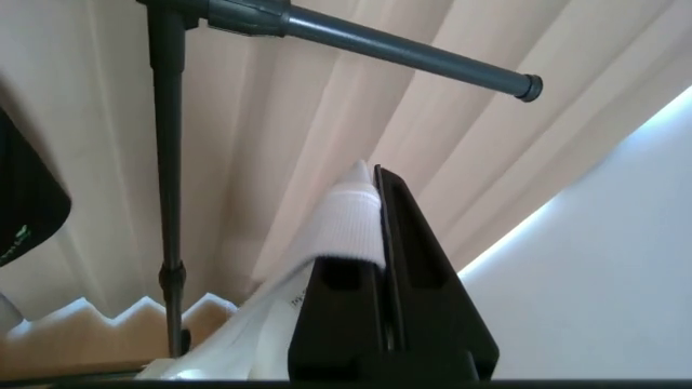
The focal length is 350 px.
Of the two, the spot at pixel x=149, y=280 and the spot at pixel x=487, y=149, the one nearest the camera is the spot at pixel x=487, y=149.
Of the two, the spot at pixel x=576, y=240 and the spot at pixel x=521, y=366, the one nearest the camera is the spot at pixel x=576, y=240.
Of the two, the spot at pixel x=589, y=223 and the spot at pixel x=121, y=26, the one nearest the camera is the spot at pixel x=121, y=26.
